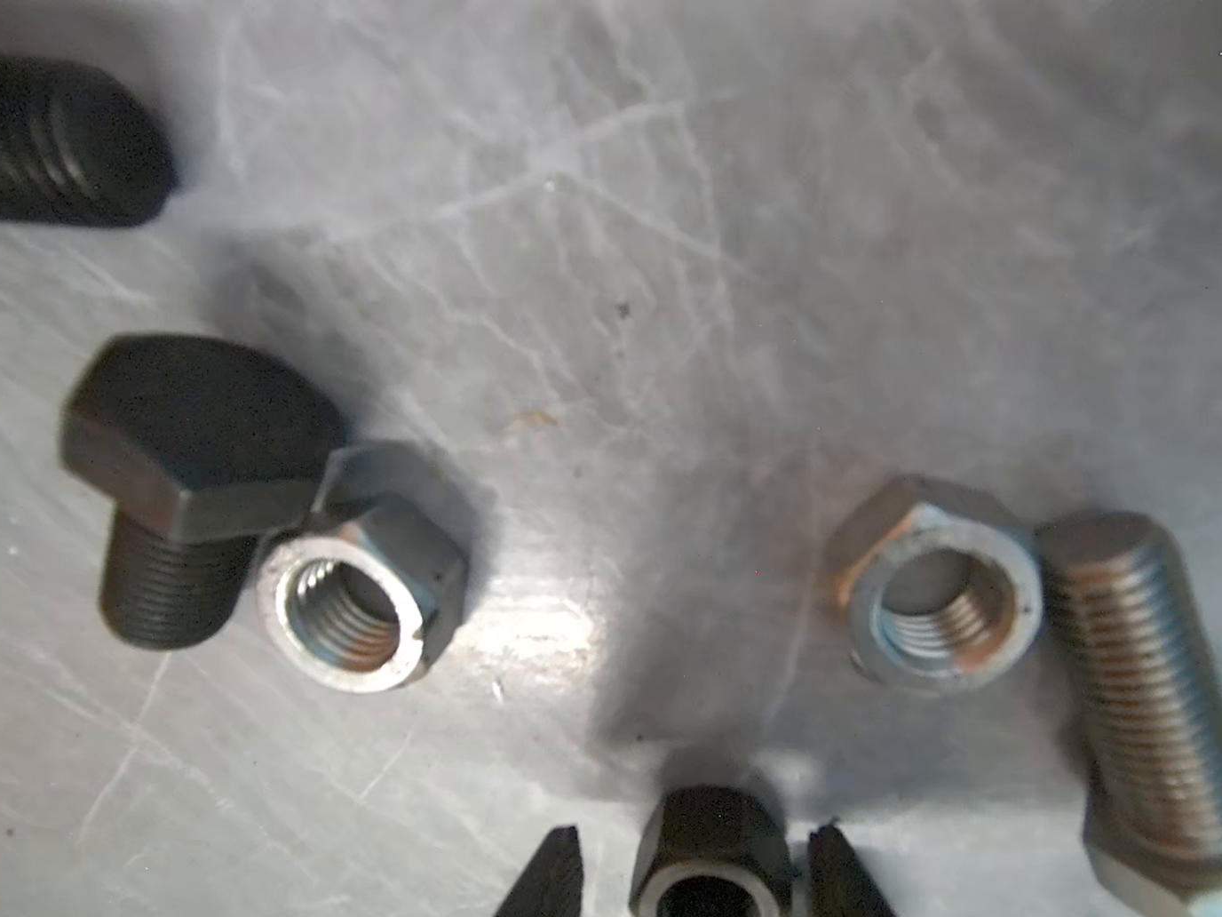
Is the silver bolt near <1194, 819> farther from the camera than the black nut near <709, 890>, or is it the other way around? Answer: the black nut
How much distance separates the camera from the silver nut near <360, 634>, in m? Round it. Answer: 0.09 metres
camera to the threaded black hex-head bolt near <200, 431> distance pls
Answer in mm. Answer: 67 millimetres
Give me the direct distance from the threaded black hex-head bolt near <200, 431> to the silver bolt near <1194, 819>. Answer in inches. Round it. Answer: 5 inches
